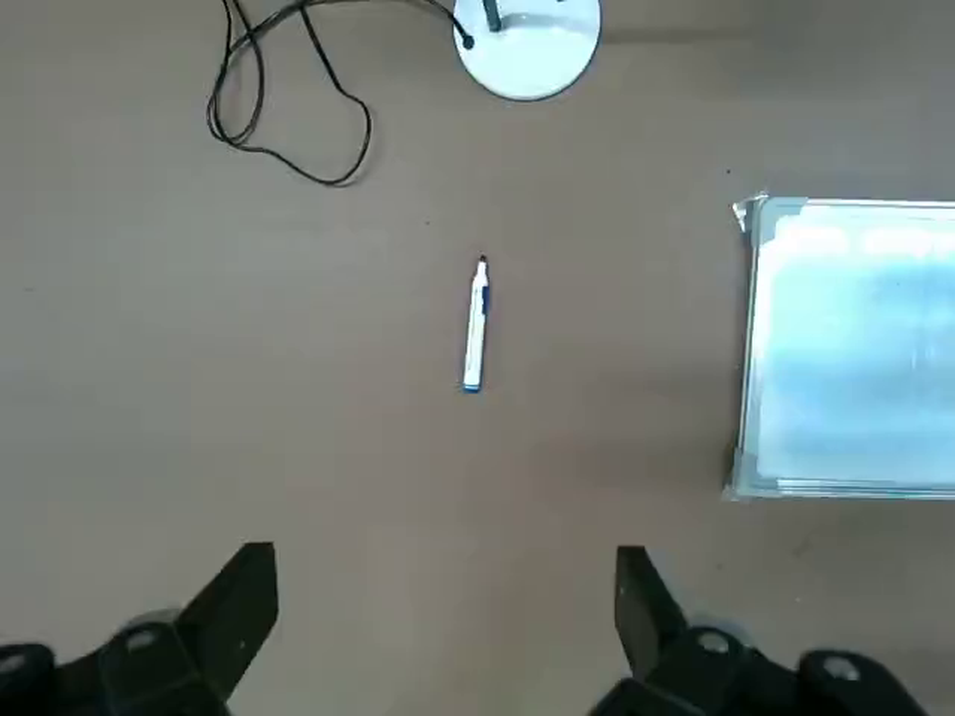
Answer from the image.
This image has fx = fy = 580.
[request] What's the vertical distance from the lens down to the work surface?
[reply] 0.586 metres
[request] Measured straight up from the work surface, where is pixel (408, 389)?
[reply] 0.000 metres
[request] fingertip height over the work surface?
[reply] 0.437 metres
